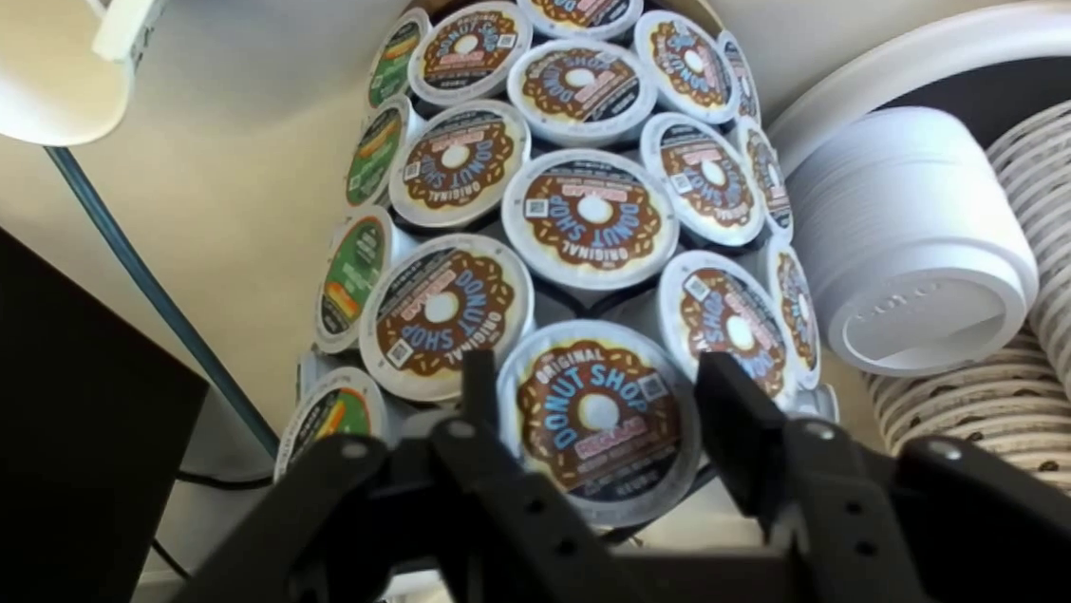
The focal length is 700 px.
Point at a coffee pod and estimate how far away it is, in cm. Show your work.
Location: (600, 419)
Edges: (521, 343), (685, 490)
Size in the image = sqrt((685 - 521)^2 + (490 - 343)^2) = 220 px
True size ≈ 5.2 cm
Distance = focal length * true size / size in the image = 700 * 5.2 / 220 = 16.5 cm
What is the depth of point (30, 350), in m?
0.478
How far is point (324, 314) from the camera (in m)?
0.238
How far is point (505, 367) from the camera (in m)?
0.172
